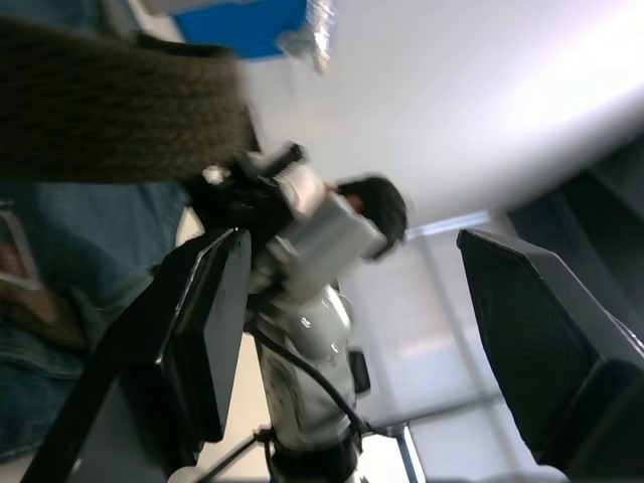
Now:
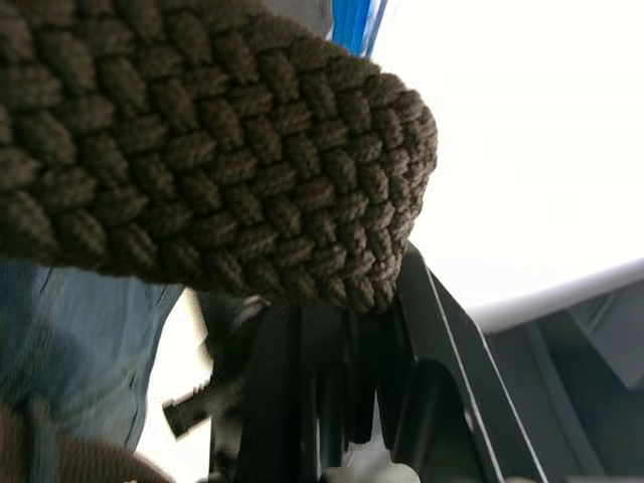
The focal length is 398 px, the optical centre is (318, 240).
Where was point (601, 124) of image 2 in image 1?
out of view
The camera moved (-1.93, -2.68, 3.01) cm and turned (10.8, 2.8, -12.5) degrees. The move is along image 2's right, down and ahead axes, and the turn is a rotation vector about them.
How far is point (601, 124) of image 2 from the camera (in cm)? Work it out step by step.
In image 1: out of view, so can't triangulate
Depth by eye ≈ 78.3 cm
